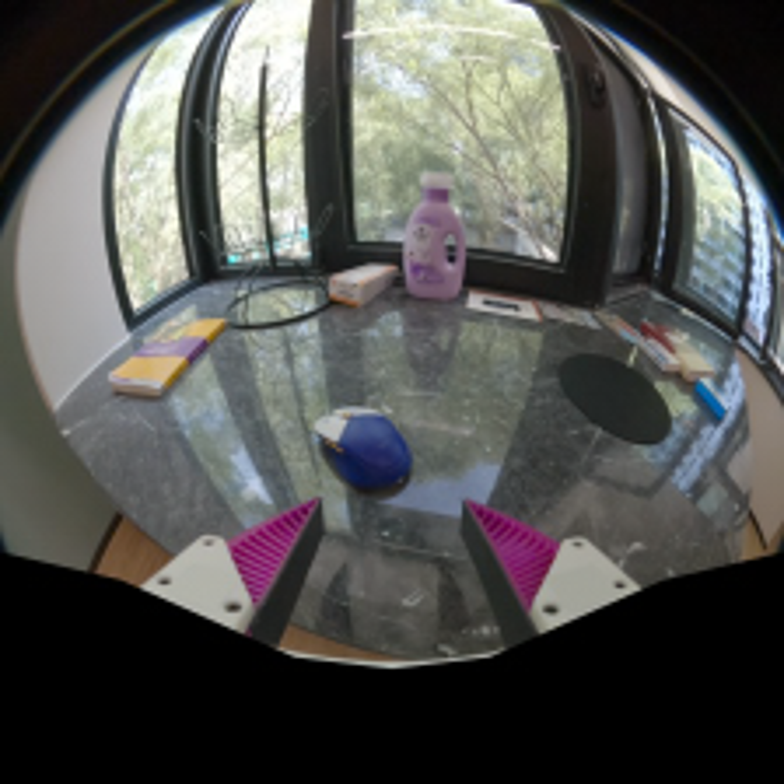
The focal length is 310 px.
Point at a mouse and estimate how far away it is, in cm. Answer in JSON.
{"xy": [362, 446], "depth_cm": 26.3}
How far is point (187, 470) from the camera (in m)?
0.270
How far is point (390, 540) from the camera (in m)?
0.225
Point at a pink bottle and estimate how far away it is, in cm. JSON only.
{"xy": [428, 267], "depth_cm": 58.6}
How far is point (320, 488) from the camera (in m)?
0.267
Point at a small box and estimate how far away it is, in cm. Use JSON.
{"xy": [355, 288], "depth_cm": 57.6}
